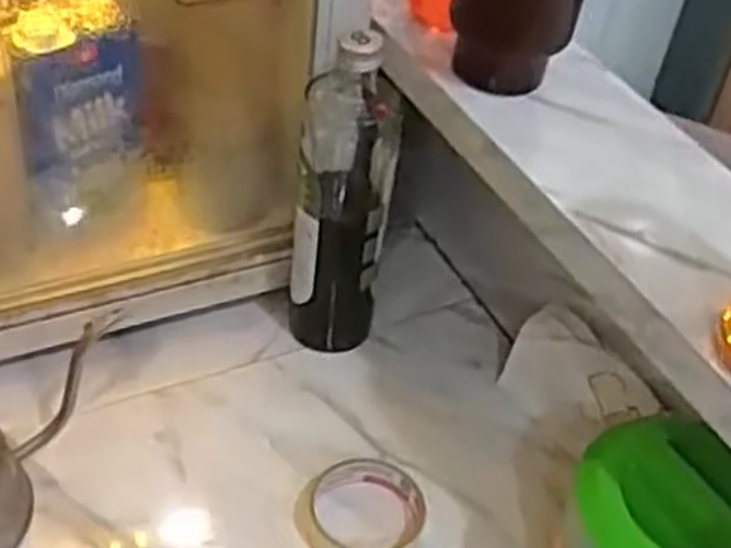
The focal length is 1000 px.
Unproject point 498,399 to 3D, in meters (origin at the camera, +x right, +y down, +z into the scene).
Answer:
(0.107, 0.103, 0.812)

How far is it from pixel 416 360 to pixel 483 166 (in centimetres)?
25.0

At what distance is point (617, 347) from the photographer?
2.380 feet

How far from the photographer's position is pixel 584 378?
743 millimetres

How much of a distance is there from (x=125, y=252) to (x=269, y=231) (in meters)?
0.12

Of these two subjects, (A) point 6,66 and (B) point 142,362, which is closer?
(A) point 6,66

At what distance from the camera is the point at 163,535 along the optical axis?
689 mm

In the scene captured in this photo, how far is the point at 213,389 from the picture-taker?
2.608 ft

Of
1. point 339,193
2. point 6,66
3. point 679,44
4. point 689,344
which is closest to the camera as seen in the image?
point 689,344

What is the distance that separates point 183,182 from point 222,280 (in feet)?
0.28

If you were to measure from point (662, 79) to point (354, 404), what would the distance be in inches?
39.40

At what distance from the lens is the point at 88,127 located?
0.72 m

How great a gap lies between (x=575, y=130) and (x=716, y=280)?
0.572 feet

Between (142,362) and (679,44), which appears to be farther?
(679,44)

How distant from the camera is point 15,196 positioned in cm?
78.0

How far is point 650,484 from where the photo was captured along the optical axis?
0.60 meters

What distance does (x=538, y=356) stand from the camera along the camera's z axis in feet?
2.56

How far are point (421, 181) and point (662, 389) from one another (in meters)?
0.34

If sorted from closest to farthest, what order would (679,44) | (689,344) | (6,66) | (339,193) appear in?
(689,344) → (6,66) → (339,193) → (679,44)

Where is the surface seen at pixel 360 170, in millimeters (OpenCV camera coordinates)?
(-4, -76, 748)

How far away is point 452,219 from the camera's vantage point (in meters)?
0.96

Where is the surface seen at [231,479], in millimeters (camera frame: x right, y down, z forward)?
(-101, 155, 741)

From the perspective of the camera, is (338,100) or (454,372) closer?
(338,100)
